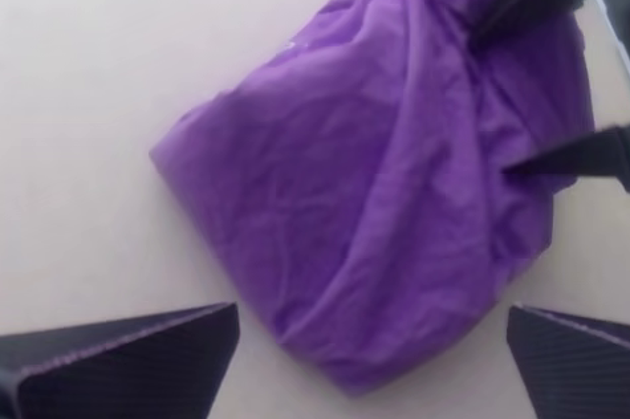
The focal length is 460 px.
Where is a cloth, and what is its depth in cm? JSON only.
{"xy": [370, 226], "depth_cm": 22.6}
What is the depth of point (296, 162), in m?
0.22
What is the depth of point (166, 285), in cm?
22.5
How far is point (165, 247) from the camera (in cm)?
22.7
